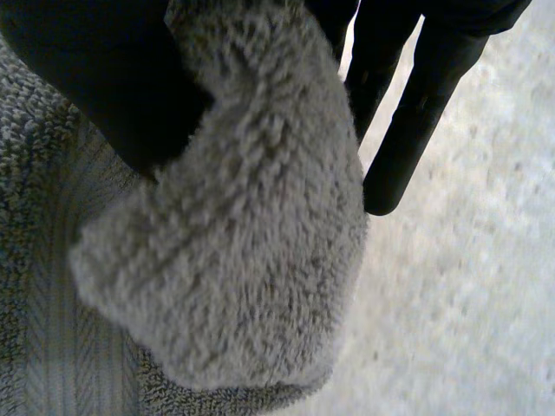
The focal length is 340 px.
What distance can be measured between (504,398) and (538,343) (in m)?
0.10

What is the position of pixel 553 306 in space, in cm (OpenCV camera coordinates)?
(45.1, 16.4, 54.7)

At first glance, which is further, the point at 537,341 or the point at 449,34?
the point at 537,341

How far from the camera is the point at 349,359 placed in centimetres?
47.4

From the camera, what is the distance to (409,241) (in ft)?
1.76

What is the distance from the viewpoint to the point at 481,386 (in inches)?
19.42

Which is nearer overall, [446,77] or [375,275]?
[446,77]

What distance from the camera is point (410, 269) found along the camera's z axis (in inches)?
20.67

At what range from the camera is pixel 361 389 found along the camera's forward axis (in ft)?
1.53

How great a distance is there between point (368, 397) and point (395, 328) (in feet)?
0.33

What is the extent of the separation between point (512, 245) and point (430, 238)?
15.1 centimetres

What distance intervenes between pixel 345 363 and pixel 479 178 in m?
0.39

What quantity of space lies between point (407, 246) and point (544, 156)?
34.8 cm

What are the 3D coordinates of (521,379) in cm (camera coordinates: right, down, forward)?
(36.9, 26.0, 50.6)

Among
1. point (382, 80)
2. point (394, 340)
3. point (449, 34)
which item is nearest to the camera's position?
point (449, 34)

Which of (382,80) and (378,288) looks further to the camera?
(378,288)

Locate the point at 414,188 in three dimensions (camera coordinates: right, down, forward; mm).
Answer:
(232, -28, 567)

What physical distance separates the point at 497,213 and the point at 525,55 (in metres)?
0.37

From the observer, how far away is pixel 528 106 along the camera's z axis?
660 mm

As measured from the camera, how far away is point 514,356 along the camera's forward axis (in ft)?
1.69

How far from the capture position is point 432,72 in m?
0.11

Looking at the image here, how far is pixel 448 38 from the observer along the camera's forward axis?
0.319 ft

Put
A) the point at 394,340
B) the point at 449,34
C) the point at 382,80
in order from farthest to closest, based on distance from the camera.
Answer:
the point at 394,340 > the point at 382,80 > the point at 449,34
